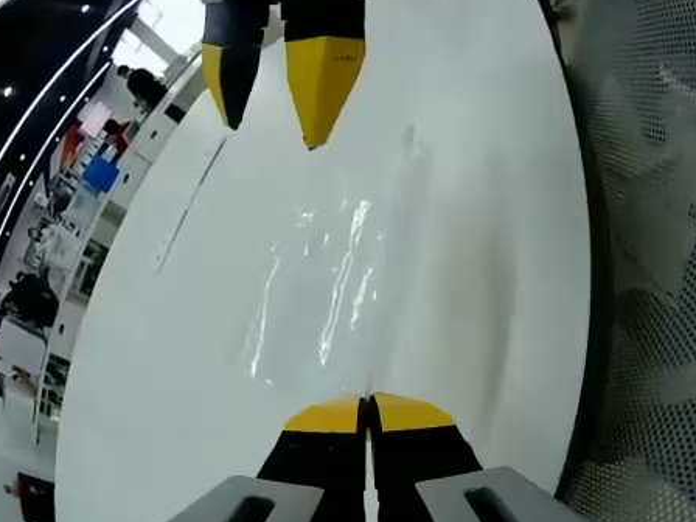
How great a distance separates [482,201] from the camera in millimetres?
218

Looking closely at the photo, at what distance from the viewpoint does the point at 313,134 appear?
0.14 m

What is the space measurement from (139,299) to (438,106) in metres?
0.57

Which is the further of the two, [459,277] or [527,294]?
[459,277]

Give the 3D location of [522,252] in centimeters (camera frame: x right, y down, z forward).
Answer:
(10.9, -0.4, 18.6)

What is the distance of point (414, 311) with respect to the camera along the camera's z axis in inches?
8.41

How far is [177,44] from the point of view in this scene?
3952 millimetres

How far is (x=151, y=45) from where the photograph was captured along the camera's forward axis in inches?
155.08

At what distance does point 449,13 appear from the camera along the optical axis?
36.4cm

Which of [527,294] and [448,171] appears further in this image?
[448,171]

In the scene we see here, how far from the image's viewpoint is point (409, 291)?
22.2 cm

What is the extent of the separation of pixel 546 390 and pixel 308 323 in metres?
0.18

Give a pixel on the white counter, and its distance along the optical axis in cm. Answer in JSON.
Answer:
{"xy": [476, 179], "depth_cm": 22.8}

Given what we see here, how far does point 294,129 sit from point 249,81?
0.980 ft

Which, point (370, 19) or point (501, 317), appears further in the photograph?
point (370, 19)

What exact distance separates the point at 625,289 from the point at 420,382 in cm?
13.7

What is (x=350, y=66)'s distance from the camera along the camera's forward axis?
0.12 meters

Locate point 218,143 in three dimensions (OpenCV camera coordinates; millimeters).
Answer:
(-269, -237, 610)

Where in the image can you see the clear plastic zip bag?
[320,280]
